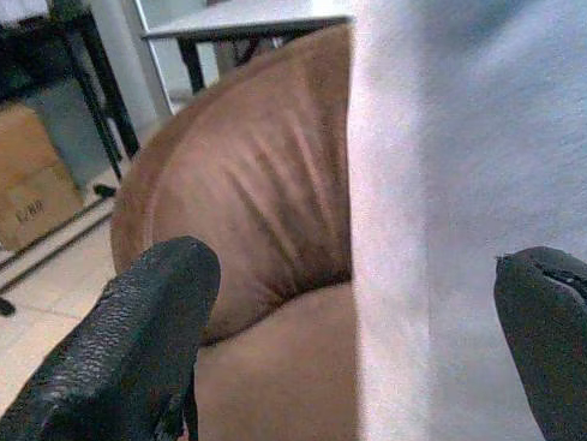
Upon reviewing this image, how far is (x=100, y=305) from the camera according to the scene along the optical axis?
71 millimetres

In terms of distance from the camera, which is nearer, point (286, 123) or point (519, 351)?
point (519, 351)

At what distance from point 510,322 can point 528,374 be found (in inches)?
0.45

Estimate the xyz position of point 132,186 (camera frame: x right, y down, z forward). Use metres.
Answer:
(-0.207, -0.043, 0.648)

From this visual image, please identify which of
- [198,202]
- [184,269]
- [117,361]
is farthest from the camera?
[198,202]

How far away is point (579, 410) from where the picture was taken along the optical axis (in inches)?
2.74

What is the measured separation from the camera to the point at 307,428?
0.52m

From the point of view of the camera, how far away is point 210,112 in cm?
68.1

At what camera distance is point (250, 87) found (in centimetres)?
70.0

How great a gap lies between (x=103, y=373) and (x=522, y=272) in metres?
0.07

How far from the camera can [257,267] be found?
69.6cm

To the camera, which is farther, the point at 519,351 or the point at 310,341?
the point at 310,341

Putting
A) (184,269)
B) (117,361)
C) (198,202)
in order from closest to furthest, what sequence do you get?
(117,361)
(184,269)
(198,202)

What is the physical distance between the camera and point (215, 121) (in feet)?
2.21

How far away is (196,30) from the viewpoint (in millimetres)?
942

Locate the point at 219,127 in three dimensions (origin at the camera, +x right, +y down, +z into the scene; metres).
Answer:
(-0.100, -0.125, 0.673)

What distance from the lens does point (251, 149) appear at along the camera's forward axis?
67.8 cm

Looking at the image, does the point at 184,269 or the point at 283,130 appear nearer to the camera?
the point at 184,269

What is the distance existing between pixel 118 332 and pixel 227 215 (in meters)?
0.60

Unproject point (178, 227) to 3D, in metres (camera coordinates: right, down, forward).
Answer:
(-0.145, 0.009, 0.632)

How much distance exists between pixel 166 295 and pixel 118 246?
1.976 ft

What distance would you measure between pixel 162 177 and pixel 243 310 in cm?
21.4

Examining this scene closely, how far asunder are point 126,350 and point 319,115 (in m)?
0.65
